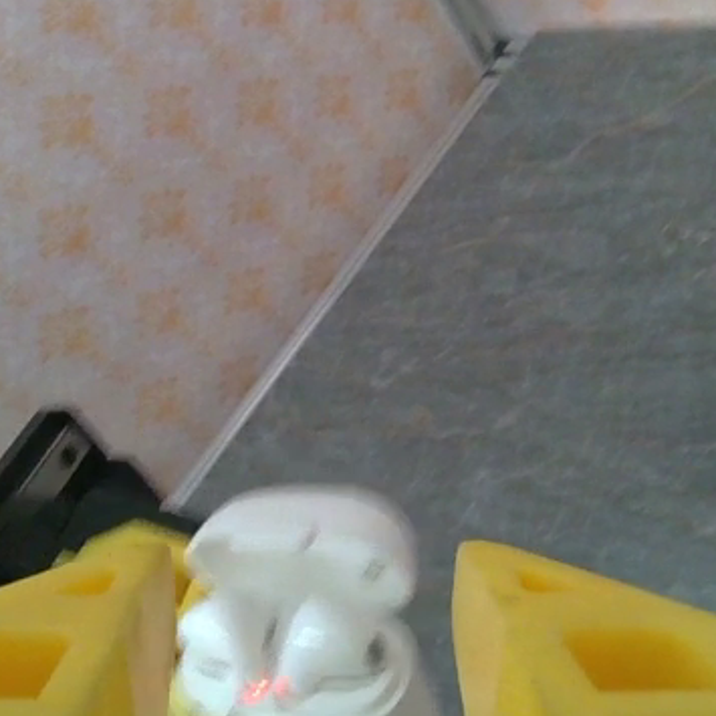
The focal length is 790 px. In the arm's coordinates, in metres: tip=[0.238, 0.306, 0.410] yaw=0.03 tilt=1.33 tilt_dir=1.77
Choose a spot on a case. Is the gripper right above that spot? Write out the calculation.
Case: pixel (311, 642)
Spot straight below the gripper: below the image
Gap right in the image ~ -0.026 m
Gap up in the image ~ 0.011 m
Image right, in the arm's axes = (cos(yaw), sin(yaw)) = (cos(0.03), sin(0.03)) = (1.000, 0.030)
Image up, in the arm's axes = (-sin(yaw), cos(yaw)) = (-0.030, 1.000)
Move = gap right * image right + gap up * image up = -0.026 * (1.000, 0.030) + 0.011 * (-0.030, 1.000) = (-0.026, 0.010) m
New position = tip + move = (0.238, 0.306) + (-0.026, 0.010) = (0.212, 0.316) m
Length of the move = sqrt((-0.026)**2 + 0.010**2) = 0.028 m
Lined up (within 0.02 m)? 0.028 >= 0.02, so no
